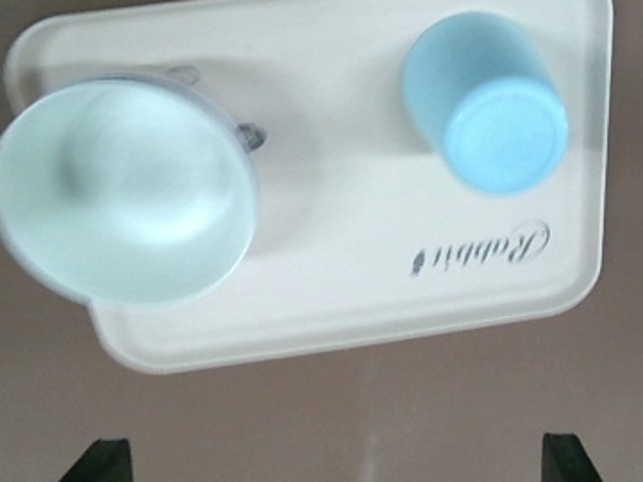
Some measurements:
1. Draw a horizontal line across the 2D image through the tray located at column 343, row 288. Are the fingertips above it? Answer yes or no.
No.
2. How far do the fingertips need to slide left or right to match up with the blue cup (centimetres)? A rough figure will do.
5 centimeters right, approximately.
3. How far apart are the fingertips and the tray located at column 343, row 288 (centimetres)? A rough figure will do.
roughly 26 centimeters
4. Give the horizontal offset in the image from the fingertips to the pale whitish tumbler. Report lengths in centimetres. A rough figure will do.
That's 13 centimeters left.
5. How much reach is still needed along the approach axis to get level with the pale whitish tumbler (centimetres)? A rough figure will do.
Something like 21 centimeters.
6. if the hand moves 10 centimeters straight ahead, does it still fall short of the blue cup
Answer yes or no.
yes
